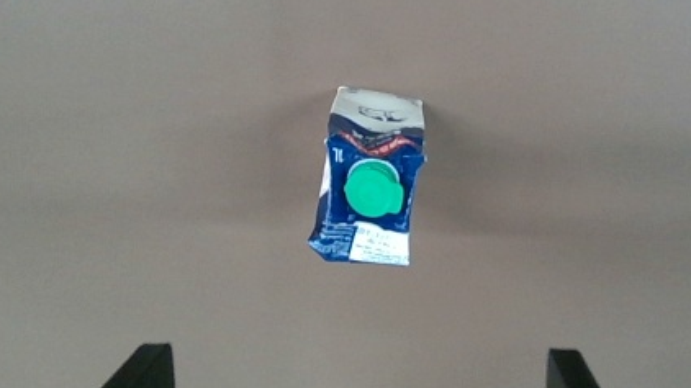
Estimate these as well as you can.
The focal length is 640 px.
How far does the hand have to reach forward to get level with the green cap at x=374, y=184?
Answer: Roughly 21.5 cm
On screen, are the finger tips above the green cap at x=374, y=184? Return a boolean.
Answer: False
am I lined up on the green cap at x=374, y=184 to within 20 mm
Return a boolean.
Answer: True
